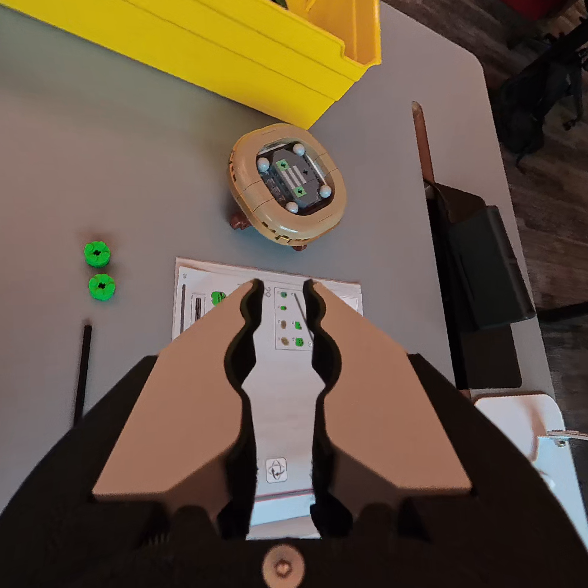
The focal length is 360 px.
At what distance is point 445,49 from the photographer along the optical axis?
1.896 feet

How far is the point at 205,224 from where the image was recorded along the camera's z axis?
30.5 centimetres

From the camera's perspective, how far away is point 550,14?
2.746m

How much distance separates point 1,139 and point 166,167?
0.108 metres

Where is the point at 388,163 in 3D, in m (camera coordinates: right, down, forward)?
(0.109, -0.150, 0.438)

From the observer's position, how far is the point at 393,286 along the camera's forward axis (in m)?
0.385

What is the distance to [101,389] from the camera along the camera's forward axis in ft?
0.769

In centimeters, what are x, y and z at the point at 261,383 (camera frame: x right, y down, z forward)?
(-2.6, 7.2, 28.4)

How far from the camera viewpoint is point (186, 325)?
272mm

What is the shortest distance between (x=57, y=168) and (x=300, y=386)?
9.57 inches

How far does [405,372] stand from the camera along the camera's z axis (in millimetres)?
89

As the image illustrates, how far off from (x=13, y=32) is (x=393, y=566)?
0.392 meters

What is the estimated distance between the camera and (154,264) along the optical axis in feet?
0.905

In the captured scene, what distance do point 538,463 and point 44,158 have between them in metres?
0.547

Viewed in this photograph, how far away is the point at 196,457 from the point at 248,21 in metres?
0.312

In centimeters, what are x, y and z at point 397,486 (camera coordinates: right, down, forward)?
(1.8, 3.4, 6.2)

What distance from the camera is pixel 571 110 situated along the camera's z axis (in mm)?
2654
